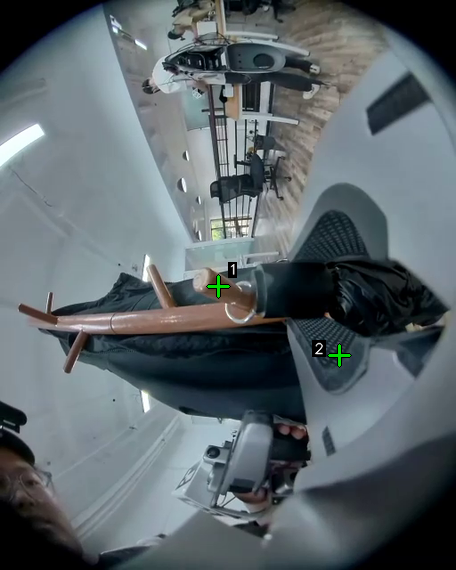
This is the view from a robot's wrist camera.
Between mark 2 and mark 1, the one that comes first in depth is mark 2.
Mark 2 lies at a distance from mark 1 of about 9 cm.
